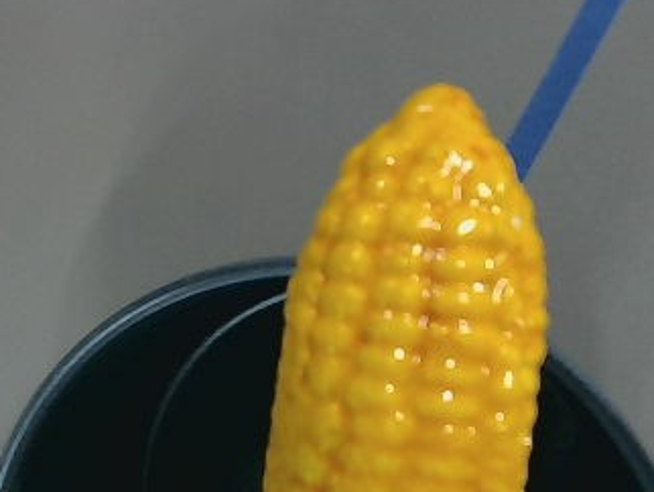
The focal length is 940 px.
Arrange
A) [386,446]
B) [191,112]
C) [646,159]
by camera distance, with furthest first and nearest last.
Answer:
[191,112], [646,159], [386,446]

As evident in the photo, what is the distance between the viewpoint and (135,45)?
31.3 centimetres

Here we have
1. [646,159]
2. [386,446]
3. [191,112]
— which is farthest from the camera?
[191,112]

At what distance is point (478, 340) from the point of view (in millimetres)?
173

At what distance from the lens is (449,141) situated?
0.588 ft

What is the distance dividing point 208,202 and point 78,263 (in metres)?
0.051

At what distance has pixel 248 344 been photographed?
11.93 inches

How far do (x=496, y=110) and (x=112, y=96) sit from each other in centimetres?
12.7

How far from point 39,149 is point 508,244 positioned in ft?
0.653

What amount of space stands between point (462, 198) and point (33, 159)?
0.638 feet

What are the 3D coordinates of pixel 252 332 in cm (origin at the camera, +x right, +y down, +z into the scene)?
(-2.4, 2.8, 30.3)

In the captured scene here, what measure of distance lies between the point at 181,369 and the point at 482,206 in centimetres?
15.7

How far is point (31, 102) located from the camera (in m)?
0.320

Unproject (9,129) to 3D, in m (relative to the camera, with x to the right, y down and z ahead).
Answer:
(-0.111, -0.041, 0.322)

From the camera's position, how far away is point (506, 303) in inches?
6.89

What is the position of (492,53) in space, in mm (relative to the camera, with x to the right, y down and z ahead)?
(51, -60, 294)

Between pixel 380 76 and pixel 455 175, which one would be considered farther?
pixel 380 76

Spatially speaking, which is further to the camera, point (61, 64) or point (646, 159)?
point (61, 64)

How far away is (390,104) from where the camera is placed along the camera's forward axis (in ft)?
0.983

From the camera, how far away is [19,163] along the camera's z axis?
32.2cm

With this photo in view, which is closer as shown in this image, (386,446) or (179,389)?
(386,446)

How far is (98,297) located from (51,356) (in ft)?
0.090

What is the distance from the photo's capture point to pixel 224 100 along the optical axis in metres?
0.309
